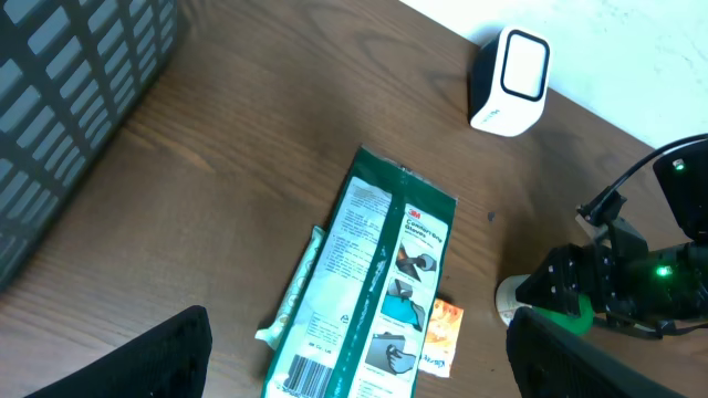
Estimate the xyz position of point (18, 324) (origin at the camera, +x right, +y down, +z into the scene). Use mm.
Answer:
(-270, 100, 284)

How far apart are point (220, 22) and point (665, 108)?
684 millimetres

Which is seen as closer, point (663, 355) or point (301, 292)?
point (301, 292)

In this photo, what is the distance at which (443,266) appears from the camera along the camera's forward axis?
1.430ft

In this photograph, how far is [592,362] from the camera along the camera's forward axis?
6.5cm

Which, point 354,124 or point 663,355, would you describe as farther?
point 663,355

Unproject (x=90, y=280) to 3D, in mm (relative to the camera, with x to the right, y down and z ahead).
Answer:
(-231, 70, 308)

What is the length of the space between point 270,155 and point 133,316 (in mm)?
200

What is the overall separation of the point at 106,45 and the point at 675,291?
1.491 feet

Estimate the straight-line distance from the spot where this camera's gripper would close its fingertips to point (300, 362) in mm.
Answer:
244

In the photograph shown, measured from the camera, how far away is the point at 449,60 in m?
0.53

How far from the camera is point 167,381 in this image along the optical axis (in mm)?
78

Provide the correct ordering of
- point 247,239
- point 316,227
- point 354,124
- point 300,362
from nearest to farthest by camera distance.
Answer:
point 300,362, point 247,239, point 316,227, point 354,124

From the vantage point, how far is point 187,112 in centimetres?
37.5

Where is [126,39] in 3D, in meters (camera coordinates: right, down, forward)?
(-0.159, -0.111, 0.245)

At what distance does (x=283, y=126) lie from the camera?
41.0 cm

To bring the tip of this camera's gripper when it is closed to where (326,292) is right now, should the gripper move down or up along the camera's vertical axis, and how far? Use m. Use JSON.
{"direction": "down", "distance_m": 0.054}

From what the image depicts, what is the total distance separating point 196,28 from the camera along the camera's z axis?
403 mm

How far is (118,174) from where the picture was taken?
33.7 cm

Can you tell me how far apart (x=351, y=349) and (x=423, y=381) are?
4.63 inches

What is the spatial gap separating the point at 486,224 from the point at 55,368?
46.5 centimetres

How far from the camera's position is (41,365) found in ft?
0.93

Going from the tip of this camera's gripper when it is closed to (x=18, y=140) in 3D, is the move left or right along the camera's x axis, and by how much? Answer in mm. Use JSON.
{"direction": "left", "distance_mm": 180}

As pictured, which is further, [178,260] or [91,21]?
[178,260]

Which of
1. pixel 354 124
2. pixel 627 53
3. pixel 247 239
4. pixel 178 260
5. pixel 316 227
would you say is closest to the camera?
pixel 178 260

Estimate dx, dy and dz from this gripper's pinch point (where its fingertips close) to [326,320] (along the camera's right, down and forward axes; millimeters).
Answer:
(-27, 77, 235)

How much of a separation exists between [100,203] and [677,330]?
0.55 metres
